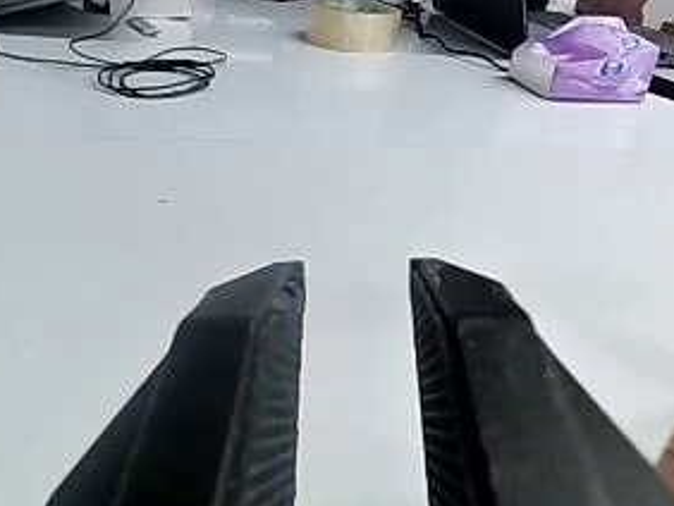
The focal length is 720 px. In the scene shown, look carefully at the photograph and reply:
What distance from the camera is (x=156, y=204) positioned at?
0.423m

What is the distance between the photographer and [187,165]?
48.1 cm

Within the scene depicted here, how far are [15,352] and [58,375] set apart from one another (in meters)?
0.024

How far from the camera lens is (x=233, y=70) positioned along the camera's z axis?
0.707 m

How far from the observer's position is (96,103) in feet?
1.868

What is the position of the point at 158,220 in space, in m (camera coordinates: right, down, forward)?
(-0.100, -0.018, 0.405)

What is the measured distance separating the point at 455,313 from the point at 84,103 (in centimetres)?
54.7

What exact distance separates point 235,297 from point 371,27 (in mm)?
797

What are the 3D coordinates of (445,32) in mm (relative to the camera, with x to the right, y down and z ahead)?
(150, -305, 989)

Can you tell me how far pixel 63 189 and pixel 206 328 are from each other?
38.2cm

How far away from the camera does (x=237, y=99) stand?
62.0 cm

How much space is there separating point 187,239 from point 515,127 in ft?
1.200

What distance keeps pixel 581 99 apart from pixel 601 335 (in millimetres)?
461

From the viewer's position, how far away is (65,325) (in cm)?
31.0

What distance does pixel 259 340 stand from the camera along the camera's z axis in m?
0.073

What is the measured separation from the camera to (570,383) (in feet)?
0.221

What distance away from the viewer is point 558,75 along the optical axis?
28.93 inches

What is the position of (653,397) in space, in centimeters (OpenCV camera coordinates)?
(13.6, 6.2, 31.4)
